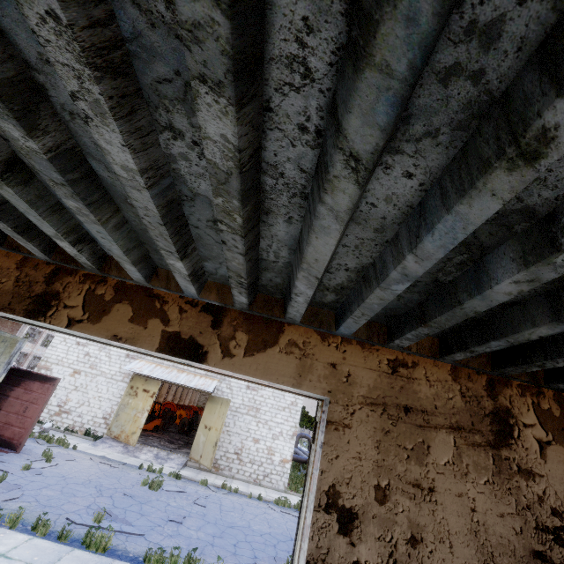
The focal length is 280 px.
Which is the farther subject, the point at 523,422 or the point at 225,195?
the point at 523,422

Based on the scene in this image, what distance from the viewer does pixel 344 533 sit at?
2.21 m

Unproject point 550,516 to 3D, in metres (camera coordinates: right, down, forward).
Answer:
(2.26, 1.98, 2.38)

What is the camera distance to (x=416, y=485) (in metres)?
2.39

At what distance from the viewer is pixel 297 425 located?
63.7 feet

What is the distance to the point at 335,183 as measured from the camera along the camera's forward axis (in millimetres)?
1170

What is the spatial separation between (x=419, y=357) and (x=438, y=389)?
1.09 feet

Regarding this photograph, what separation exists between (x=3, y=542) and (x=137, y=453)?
11.8 meters

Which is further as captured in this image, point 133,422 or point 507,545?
point 133,422

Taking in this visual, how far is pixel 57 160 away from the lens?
1514 millimetres

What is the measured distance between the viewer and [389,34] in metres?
0.71

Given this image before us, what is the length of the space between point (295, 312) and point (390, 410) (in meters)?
1.28

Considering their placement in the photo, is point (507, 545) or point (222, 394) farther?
point (222, 394)

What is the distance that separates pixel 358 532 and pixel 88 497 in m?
11.5

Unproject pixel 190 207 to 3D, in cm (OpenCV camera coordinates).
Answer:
(-59, -48, 183)

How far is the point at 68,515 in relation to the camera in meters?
8.06

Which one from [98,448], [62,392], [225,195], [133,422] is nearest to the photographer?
[225,195]

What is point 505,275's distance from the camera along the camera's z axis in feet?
4.82

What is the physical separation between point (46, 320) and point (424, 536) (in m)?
3.81

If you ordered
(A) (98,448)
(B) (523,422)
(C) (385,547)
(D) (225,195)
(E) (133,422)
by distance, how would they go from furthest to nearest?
(E) (133,422) > (A) (98,448) > (B) (523,422) > (C) (385,547) > (D) (225,195)

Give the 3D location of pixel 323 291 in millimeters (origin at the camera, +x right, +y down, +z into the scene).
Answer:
(363, 80, 2447)

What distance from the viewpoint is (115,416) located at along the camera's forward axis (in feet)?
61.3

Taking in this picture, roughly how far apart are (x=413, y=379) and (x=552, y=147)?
2398 millimetres
